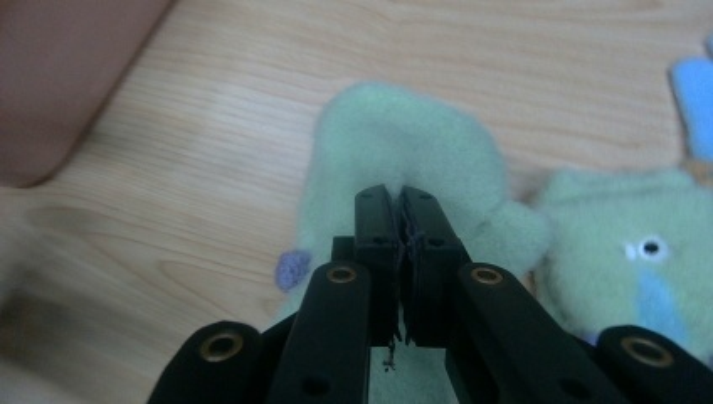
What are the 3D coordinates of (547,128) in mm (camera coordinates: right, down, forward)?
(97, -37, 185)

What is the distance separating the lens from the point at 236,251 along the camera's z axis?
7.09 inches

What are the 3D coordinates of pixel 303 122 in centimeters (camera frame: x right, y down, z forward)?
(-2.9, -4.4, 20.2)

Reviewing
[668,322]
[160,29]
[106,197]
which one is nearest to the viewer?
[668,322]

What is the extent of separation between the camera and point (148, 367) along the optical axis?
0.544 ft

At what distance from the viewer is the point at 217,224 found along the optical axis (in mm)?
186

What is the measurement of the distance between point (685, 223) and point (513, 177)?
6.6 centimetres

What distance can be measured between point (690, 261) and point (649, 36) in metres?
0.133

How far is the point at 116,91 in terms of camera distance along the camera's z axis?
225mm

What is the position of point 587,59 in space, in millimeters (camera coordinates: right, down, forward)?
(126, -77, 197)

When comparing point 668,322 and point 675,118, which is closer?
point 668,322

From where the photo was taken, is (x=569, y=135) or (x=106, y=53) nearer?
(x=569, y=135)

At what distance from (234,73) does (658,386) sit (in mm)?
229

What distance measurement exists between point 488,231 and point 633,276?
0.184 feet

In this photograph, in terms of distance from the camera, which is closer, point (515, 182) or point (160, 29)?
point (515, 182)

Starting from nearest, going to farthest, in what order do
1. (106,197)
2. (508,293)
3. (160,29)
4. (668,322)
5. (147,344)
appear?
(508,293), (668,322), (147,344), (106,197), (160,29)

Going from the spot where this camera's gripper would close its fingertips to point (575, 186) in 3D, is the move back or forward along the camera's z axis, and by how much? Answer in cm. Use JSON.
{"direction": "forward", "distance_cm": 3.7}

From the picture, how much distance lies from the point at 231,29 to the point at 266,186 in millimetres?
115

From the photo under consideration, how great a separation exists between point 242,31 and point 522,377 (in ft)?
0.801

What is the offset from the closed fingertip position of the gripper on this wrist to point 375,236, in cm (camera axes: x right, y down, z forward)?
(-0.4, 0.1, -3.1)

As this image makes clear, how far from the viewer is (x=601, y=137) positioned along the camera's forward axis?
180 mm

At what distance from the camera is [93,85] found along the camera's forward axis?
0.209m

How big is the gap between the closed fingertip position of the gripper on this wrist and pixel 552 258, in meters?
0.079

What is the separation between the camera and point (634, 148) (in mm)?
177

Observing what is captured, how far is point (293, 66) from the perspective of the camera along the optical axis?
8.52 inches

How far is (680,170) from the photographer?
17.0cm

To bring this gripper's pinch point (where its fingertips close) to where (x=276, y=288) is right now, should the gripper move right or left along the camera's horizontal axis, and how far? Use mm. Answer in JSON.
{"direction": "left", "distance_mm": 46}
